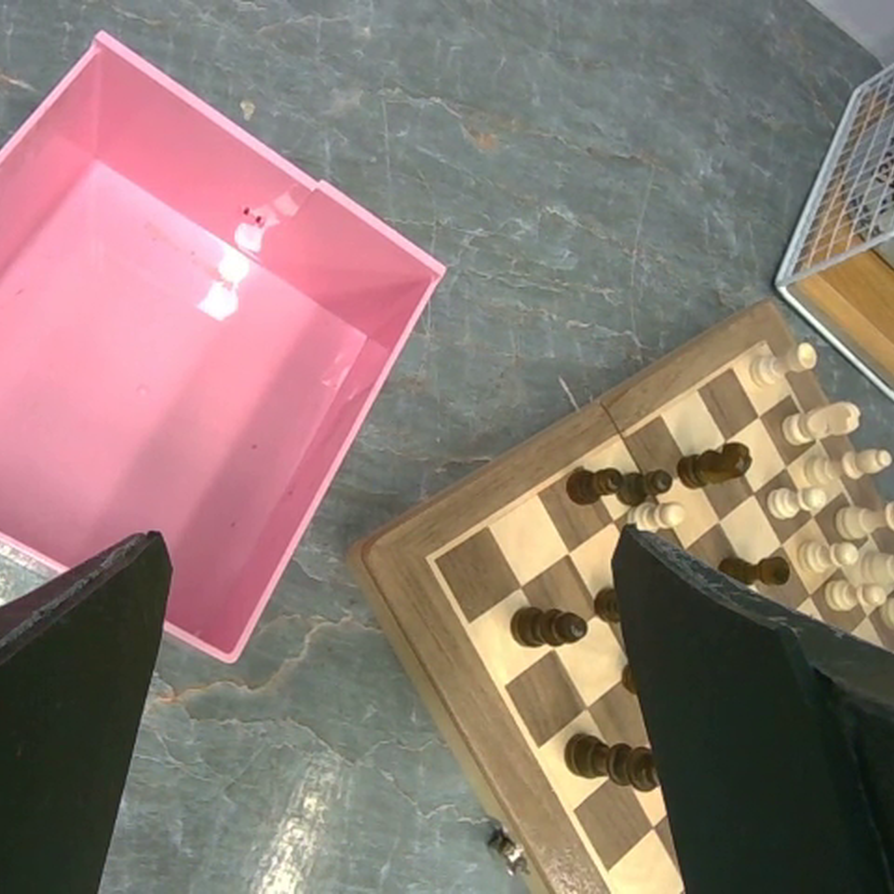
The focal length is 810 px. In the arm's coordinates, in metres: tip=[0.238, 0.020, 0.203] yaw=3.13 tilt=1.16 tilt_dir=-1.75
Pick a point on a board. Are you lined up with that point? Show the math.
Board: at (500, 548)
Spot straight below the gripper: (239, 597)
Offset right in the picture: about 0.119 m
Offset up in the picture: about 0.026 m
Picture right, in the arm's axes = (cos(yaw), sin(yaw)) = (cos(3.13), sin(3.13)) = (-1.000, 0.012)
Picture up, in the arm's axes = (-sin(yaw), cos(yaw)) = (-0.012, -1.000)
Move = offset right * picture right + offset up * picture up = 0.119 * (-1.000, 0.012) + 0.026 * (-0.012, -1.000) = (-0.119, -0.025) m
Goal = tip + move = (0.238, 0.020) + (-0.119, -0.025) = (0.119, -0.005) m
Distance to move = sqrt((-0.119)^2 + (-0.025)^2) = 0.122 m
Lined up (within 0.02 m)? 0.122 >= 0.02, so no
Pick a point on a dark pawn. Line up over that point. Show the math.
Dark pawn: at (542, 628)
Spot straight below the gripper: (239, 597)
Offset right in the picture: about 0.124 m
Offset up in the picture: about -0.009 m
Picture right, in the arm's axes = (cos(yaw), sin(yaw)) = (cos(3.13), sin(3.13)) = (-1.000, 0.012)
Picture up, in the arm's axes = (-sin(yaw), cos(yaw)) = (-0.012, -1.000)
Move = offset right * picture right + offset up * picture up = 0.124 * (-1.000, 0.012) + (-0.009) * (-0.012, -1.000) = (-0.124, 0.010) m
Goal = tip + move = (0.238, 0.020) + (-0.124, 0.010) = (0.114, 0.030) m
Distance to move = sqrt((-0.124)^2 + 0.010^2) = 0.124 m
Lined up before the move (within 0.02 m)? 0.124 >= 0.02, so no
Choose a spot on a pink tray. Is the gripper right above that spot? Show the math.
Pink tray: at (99, 377)
Spot straight below the gripper: (239, 597)
Offset right in the picture: about -0.052 m
Offset up in the picture: about 0.089 m
Picture right, in the arm's axes = (cos(yaw), sin(yaw)) = (cos(3.13), sin(3.13)) = (-1.000, 0.012)
Picture up, in the arm's axes = (-sin(yaw), cos(yaw)) = (-0.012, -1.000)
Move = offset right * picture right + offset up * picture up = -0.052 * (-1.000, 0.012) + 0.089 * (-0.012, -1.000) = (0.051, -0.090) m
Goal = tip + move = (0.238, 0.020) + (0.051, -0.090) = (0.289, -0.070) m
Distance to move = sqrt(0.051^2 + (-0.090)^2) = 0.103 m
Lined up (within 0.02 m)? 0.103 >= 0.02, so no
